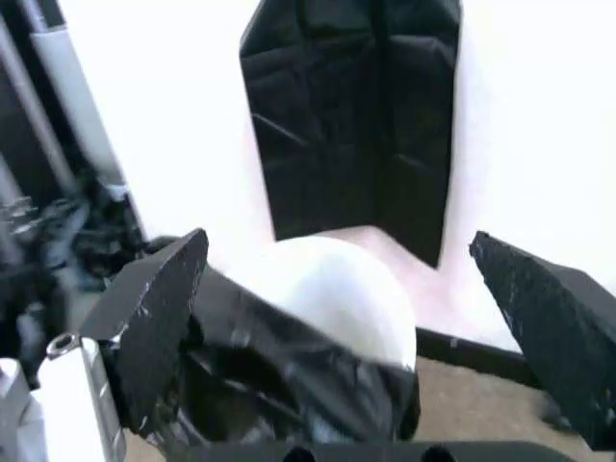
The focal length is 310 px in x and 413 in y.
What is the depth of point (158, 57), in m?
0.567
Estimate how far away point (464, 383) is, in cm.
55.6
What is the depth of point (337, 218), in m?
0.535
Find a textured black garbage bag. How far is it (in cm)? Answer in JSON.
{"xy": [349, 77], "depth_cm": 41.7}
